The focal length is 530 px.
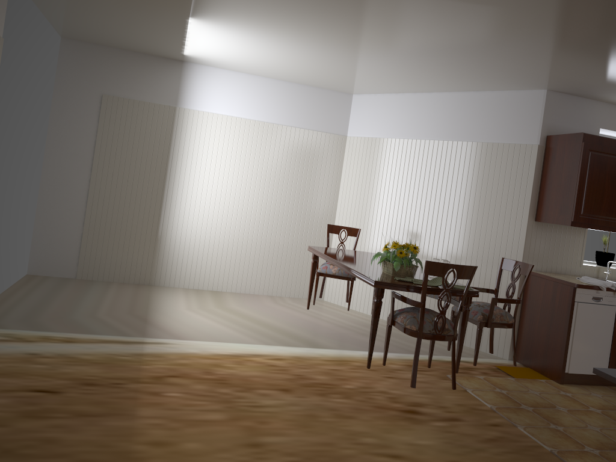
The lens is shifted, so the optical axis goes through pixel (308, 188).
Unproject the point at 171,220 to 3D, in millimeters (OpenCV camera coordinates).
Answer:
(-1480, 348, 5776)

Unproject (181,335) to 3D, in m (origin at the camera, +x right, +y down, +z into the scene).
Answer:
(-0.98, 1.14, 4.13)

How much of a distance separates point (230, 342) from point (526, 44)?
121 inches

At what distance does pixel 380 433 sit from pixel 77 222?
3.98 metres

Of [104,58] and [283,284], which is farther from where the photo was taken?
[283,284]

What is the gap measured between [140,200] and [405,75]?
3.04 meters

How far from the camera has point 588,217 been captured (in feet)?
14.4

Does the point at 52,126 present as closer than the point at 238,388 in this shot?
No

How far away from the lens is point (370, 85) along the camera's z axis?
563cm

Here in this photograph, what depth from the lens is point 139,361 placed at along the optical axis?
11.3ft

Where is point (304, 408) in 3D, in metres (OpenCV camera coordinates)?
(-0.02, 1.27, 3.08)

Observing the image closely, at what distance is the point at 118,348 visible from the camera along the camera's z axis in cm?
363

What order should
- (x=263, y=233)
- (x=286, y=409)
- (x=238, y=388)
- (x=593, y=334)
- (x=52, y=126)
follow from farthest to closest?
(x=263, y=233) > (x=52, y=126) > (x=593, y=334) > (x=238, y=388) > (x=286, y=409)

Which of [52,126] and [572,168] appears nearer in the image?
[572,168]

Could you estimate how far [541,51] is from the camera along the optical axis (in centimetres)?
375

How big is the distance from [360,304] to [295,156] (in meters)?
1.82

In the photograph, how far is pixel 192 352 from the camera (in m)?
3.77

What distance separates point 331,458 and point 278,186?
380 cm

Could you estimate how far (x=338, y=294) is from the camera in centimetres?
612

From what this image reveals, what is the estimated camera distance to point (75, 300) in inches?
185

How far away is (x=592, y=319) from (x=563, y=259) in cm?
73

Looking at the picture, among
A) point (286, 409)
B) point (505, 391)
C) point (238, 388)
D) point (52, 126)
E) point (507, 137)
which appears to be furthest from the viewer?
point (52, 126)

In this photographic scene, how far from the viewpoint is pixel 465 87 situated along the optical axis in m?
5.14
